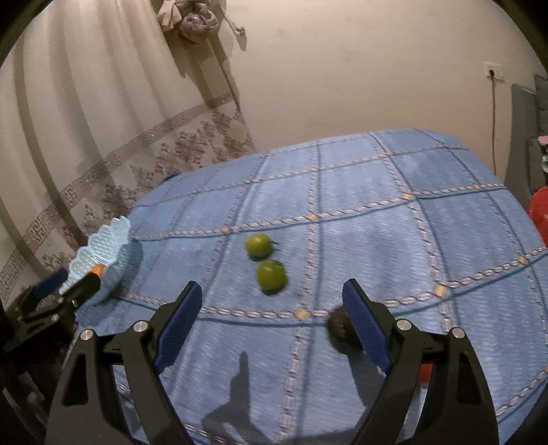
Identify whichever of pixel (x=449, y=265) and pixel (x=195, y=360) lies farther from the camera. pixel (x=195, y=360)
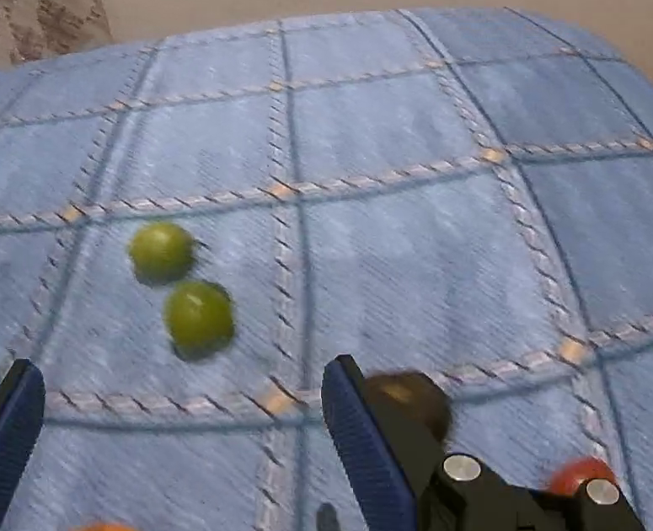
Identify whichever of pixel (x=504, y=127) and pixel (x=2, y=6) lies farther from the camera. pixel (x=2, y=6)
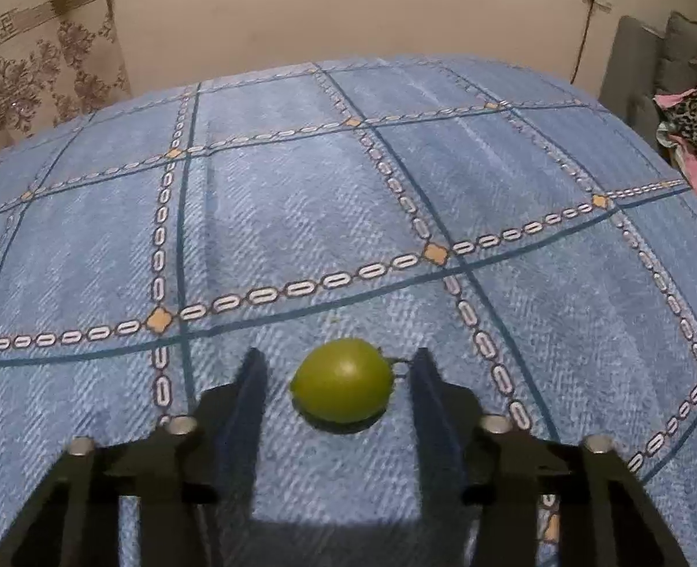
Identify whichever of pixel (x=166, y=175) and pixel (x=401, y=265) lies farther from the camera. pixel (x=166, y=175)
